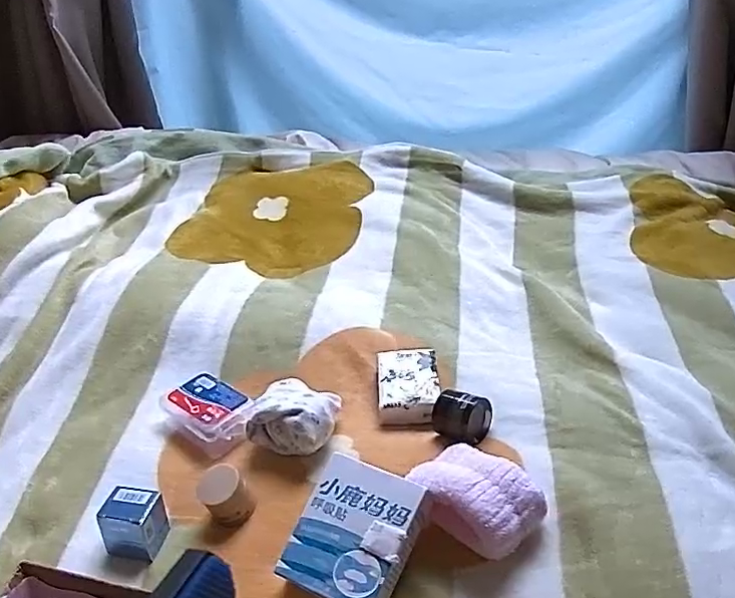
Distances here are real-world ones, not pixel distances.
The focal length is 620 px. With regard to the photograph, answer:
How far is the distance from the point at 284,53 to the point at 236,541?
959 mm

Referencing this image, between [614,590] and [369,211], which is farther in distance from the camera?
[369,211]

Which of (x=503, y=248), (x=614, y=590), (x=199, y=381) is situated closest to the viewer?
(x=614, y=590)

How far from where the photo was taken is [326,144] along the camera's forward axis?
2.975ft

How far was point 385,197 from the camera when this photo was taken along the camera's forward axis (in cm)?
74.8

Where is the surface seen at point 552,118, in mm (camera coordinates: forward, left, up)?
(1088, -335, 348)

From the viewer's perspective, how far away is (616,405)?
42.4cm

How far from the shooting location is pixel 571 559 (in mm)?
318

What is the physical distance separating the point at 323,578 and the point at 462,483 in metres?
0.098

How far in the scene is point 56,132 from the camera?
1.043m

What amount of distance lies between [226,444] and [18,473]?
0.188 m

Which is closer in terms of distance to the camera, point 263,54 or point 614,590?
point 614,590

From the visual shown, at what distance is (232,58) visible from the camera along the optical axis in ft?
3.643

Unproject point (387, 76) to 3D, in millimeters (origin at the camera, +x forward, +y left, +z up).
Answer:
(1096, -24, 416)

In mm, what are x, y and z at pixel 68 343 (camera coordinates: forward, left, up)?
(547, 295, -34)

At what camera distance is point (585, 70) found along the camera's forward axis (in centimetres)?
103.5

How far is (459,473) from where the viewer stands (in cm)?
34.4

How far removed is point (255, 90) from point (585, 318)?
0.845 m

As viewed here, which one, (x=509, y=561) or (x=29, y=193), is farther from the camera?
(x=29, y=193)

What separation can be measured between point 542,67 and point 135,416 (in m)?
0.923

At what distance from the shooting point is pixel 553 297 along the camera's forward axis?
0.567m

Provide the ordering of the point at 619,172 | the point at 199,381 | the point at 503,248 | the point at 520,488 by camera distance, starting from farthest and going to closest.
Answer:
1. the point at 619,172
2. the point at 503,248
3. the point at 199,381
4. the point at 520,488

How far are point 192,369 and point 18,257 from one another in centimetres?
28.0
